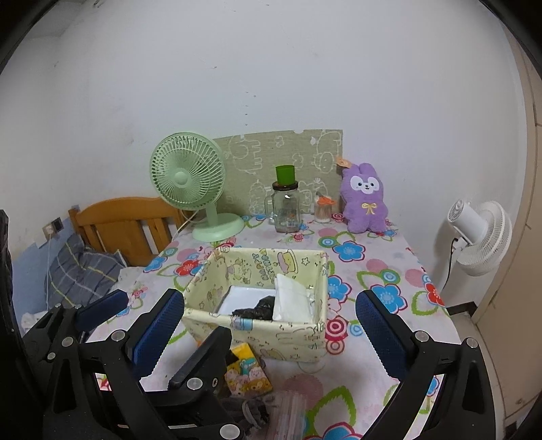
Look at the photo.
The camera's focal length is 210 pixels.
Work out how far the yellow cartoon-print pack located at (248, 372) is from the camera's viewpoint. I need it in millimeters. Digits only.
215

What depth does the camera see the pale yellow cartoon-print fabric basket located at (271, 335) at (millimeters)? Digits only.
228

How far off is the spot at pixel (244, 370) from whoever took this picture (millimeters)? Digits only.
216

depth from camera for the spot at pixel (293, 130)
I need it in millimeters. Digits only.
595

